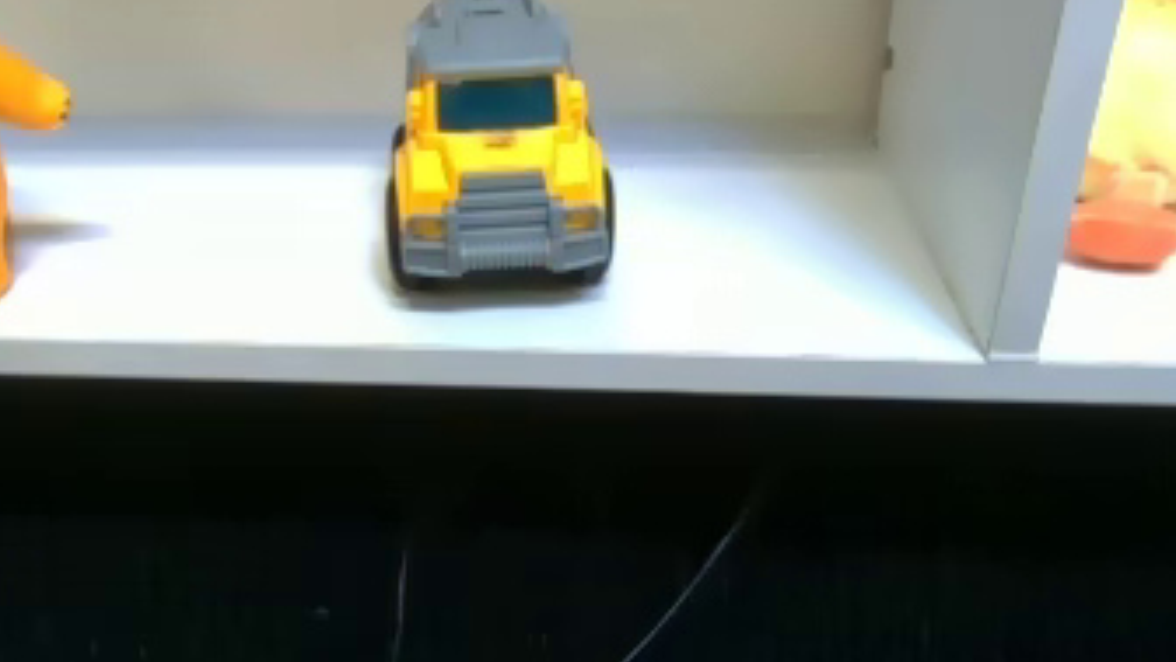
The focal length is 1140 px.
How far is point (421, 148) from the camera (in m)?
0.30
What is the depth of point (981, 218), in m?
0.30
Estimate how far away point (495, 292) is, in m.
0.33
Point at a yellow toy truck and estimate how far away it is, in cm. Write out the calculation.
Pixel: (498, 194)
Opposite edges: (398, 136), (594, 131)
Apparent size = sqrt((594 - 398)**2 + (136 - 131)**2) = 196 px
Physical size ~ 5.3 cm
Depth = focal length * physical size / apparent size = 1140 * 5.3 / 196 = 30.8 cm
